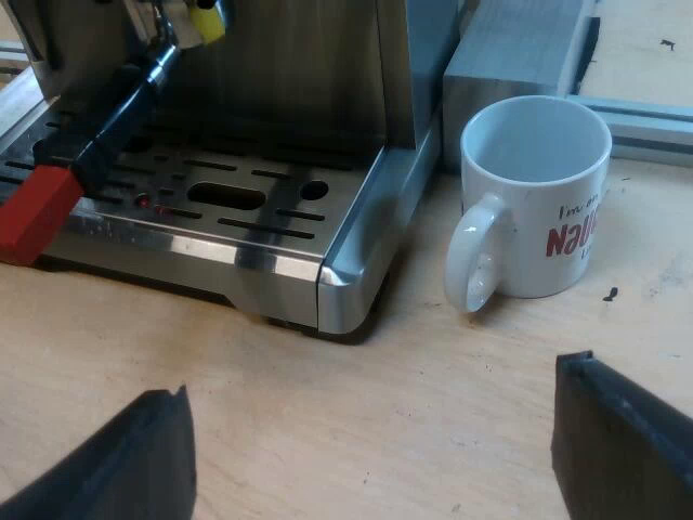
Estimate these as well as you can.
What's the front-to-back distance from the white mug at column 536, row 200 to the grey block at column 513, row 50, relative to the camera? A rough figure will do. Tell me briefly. 4 in farther.
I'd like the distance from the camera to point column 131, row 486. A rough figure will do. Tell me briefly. Looks like 3 in.
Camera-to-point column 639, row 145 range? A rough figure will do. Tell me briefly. About 19 in.
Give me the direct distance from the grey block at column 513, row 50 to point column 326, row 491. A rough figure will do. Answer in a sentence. My estimate is 12 in.
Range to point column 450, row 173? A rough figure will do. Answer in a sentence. Point column 450, row 173 sits about 20 in away.
